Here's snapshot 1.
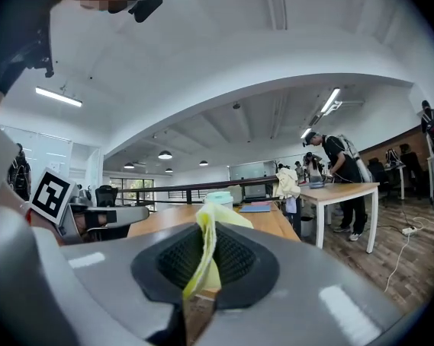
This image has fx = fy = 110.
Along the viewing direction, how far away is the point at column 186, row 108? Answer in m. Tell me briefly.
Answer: Somewhere near 1.53 meters.
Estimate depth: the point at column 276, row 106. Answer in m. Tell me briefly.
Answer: Roughly 3.35 meters from the viewpoint.
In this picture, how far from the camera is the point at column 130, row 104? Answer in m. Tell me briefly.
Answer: Approximately 2.35 meters.
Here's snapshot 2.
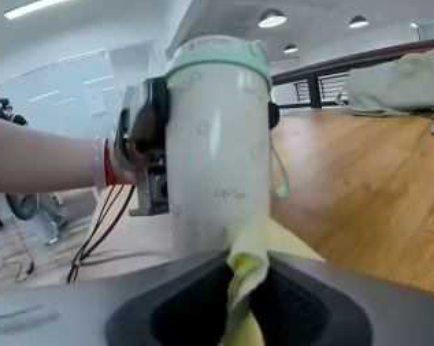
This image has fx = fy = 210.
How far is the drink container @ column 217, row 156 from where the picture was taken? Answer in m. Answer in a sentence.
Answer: The drink container @ column 217, row 156 sits about 0.12 meters away.
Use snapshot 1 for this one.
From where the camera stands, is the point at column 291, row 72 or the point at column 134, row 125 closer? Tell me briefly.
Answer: the point at column 291, row 72
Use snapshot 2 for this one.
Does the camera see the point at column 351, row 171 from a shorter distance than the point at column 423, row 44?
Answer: yes
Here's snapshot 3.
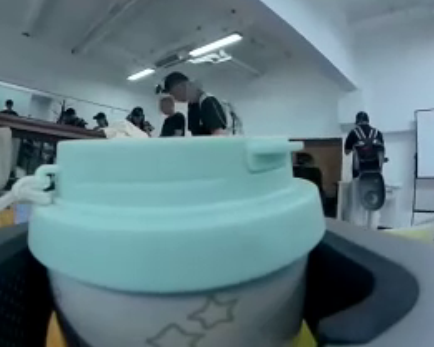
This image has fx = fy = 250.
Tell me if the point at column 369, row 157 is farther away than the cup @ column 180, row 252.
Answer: yes
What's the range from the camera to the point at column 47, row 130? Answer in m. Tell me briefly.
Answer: 0.76 meters or so.
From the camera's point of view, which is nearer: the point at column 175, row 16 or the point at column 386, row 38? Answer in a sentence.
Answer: It looks like the point at column 386, row 38 is nearer.
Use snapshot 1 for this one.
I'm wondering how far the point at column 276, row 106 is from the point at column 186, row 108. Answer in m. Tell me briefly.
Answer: 3.36 meters
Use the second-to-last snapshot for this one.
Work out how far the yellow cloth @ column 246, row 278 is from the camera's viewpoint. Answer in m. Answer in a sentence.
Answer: I'd estimate 0.10 meters.
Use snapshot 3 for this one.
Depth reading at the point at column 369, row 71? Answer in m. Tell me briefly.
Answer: Roughly 3.31 meters from the viewpoint.
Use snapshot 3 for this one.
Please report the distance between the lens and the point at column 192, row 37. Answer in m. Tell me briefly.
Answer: 4.26 meters, roughly.
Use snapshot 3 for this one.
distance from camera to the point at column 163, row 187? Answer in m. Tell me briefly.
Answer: 0.05 meters from the camera.
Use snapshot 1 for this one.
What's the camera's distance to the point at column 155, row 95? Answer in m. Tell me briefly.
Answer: Depth: 1.93 meters.
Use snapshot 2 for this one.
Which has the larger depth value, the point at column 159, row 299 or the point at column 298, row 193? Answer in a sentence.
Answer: The point at column 298, row 193 is further away.
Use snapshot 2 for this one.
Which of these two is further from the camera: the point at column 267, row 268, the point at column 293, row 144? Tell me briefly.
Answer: The point at column 293, row 144, I'd say.
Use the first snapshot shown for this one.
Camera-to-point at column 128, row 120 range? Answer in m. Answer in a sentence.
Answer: The camera is 2.29 meters from the point at column 128, row 120.
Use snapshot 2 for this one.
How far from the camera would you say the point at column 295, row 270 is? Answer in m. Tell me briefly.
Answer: Approximately 0.09 meters.
